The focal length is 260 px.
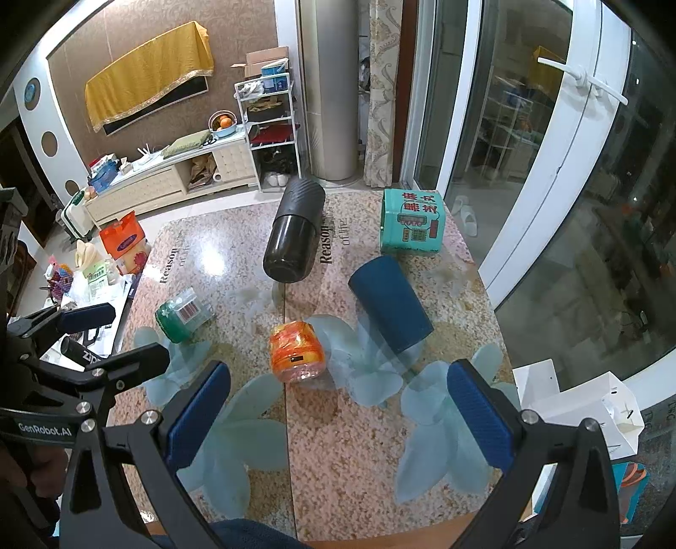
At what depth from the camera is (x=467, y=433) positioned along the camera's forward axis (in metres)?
0.27

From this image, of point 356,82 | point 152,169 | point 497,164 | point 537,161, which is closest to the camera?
point 537,161

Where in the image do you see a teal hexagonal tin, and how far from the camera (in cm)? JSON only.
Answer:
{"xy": [412, 222], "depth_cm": 35.6}

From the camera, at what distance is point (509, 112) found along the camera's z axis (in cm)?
128.6

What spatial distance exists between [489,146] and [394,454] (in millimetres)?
2135

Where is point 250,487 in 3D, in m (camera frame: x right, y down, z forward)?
(-0.114, 0.256, 0.242)

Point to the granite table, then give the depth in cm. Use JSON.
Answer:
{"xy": [338, 443], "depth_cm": 27.9}

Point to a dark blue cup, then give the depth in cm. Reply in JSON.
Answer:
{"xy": [390, 309], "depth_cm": 31.7}

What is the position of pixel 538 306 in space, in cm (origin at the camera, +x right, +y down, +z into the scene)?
(93.6, 9.2, 96.0)

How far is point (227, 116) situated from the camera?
1406 millimetres

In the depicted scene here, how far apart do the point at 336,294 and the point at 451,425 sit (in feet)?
0.83

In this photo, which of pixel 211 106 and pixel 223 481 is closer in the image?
pixel 223 481

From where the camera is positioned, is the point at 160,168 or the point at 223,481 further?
the point at 160,168

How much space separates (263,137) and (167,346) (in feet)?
5.30

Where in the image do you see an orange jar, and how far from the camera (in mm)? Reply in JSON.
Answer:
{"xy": [296, 350], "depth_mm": 278}

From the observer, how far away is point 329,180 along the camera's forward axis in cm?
176.2

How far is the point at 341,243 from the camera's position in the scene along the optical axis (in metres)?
0.45

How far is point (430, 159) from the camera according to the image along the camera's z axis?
1.59 meters

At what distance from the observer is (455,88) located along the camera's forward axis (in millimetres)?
1093

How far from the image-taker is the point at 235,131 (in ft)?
4.87

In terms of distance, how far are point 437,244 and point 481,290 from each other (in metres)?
0.12

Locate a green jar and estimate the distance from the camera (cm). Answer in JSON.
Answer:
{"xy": [181, 317], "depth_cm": 31.7}

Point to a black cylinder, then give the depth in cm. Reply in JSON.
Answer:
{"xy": [292, 235], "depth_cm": 37.3}
